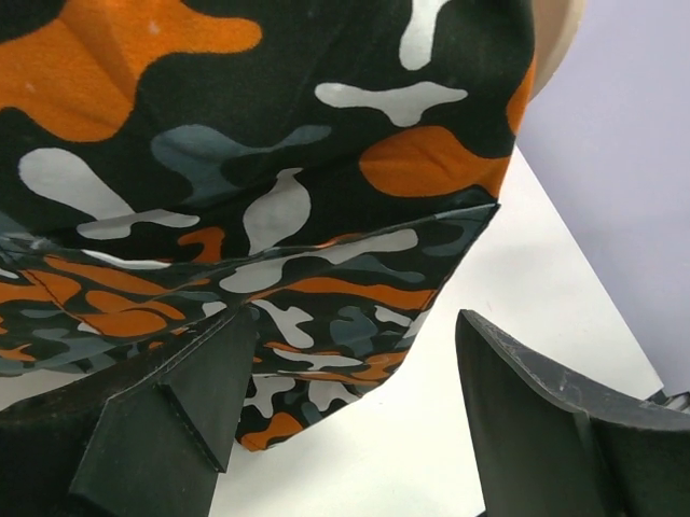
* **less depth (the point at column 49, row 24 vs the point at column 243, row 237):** point at column 49, row 24
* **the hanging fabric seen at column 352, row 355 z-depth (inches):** 9.3
